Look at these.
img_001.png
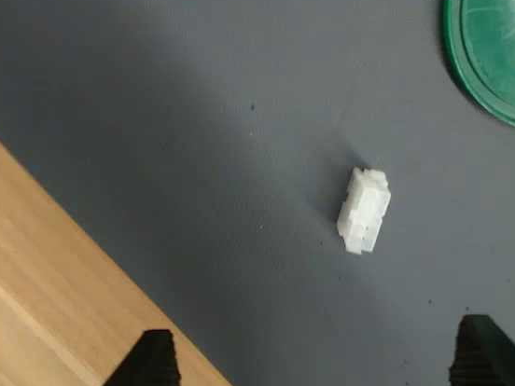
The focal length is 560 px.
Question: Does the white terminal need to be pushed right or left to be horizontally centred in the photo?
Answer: left

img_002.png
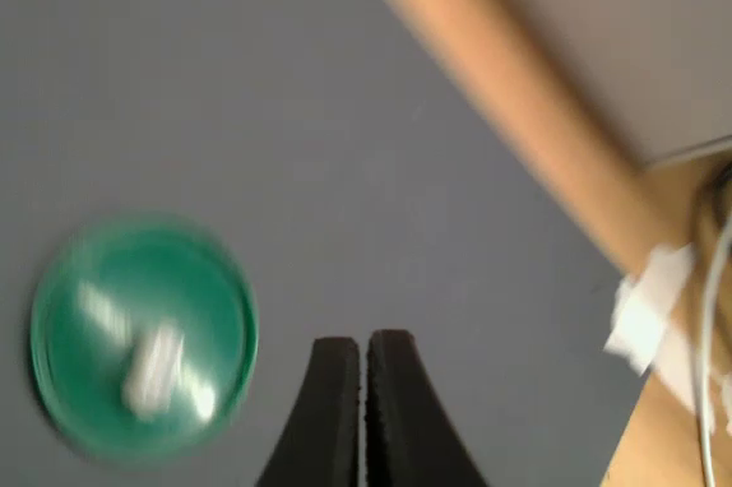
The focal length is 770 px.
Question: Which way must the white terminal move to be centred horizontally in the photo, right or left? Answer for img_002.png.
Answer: right

